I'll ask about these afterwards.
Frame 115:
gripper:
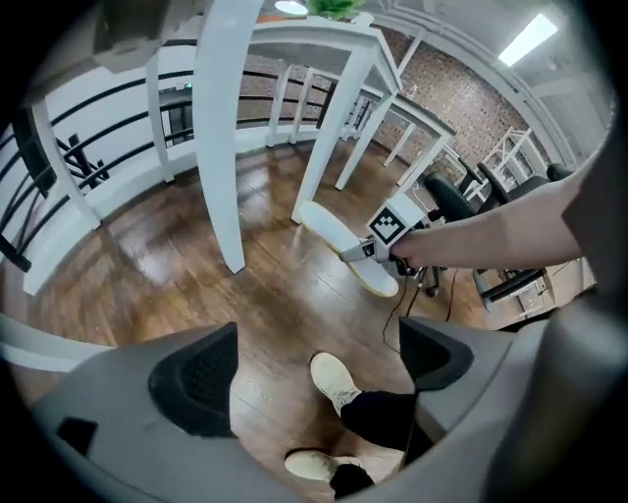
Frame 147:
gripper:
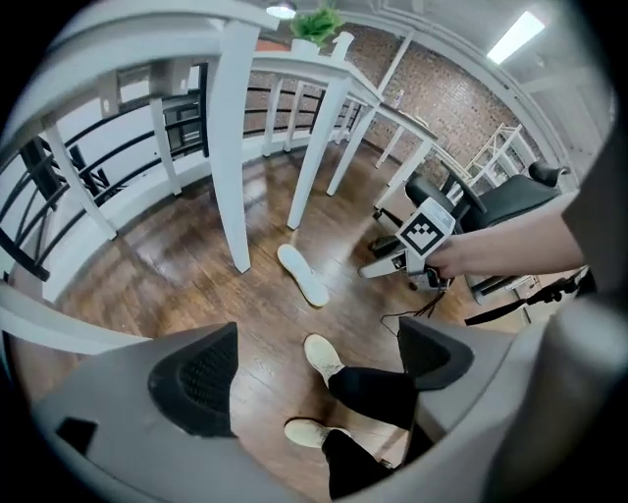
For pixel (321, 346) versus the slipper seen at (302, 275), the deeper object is the slipper seen at (302, 275).
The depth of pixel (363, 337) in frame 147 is 67.4 centimetres.
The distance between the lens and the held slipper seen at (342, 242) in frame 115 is 38.7 centimetres.
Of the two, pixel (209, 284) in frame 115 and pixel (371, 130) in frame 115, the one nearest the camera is pixel (209, 284) in frame 115.
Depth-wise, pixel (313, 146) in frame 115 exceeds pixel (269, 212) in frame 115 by 77.0 centimetres.
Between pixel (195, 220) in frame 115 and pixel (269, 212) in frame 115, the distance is 37.6 centimetres.
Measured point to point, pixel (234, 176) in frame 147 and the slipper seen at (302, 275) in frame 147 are 54.4 centimetres apart.
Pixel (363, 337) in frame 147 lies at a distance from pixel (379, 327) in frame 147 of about 11.9 centimetres.
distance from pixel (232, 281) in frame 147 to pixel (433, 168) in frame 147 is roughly 381.0 centimetres
